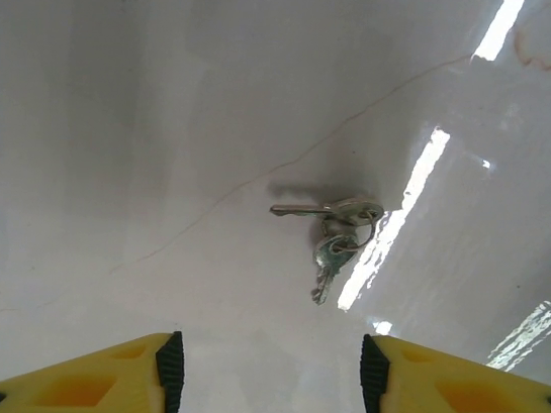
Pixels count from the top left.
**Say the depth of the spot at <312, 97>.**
4.0 inches

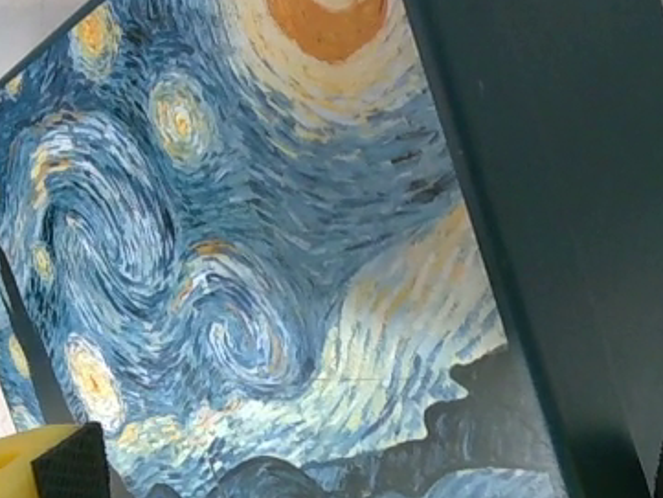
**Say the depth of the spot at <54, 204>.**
5.6 inches

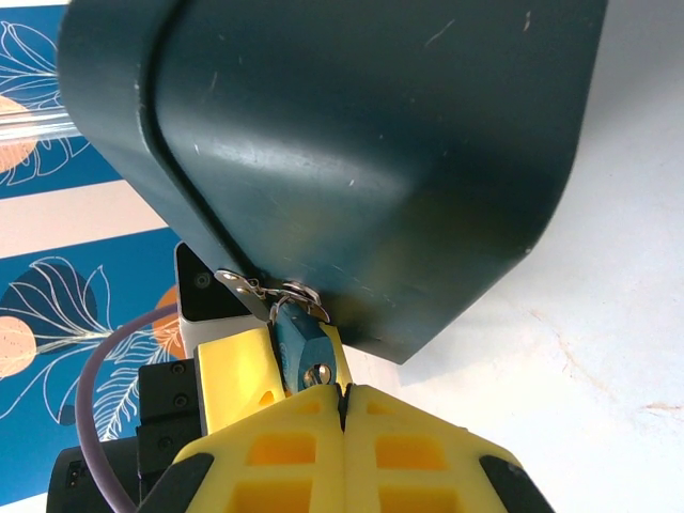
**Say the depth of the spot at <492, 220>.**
2.6 inches

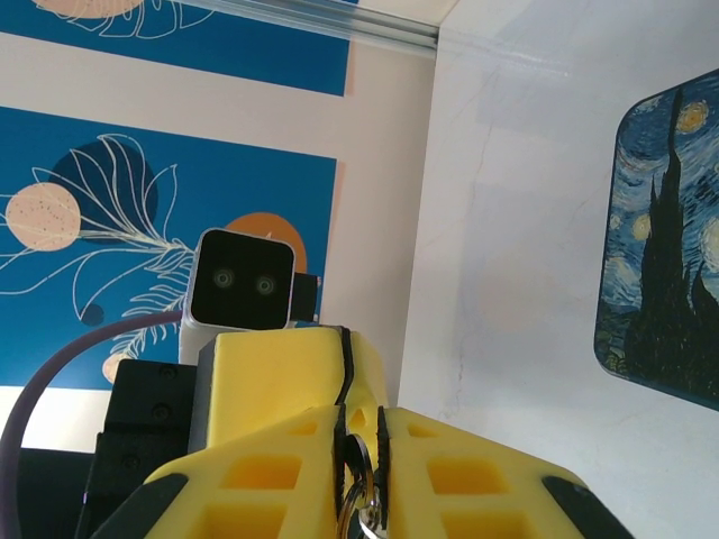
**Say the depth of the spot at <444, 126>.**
25.1 inches

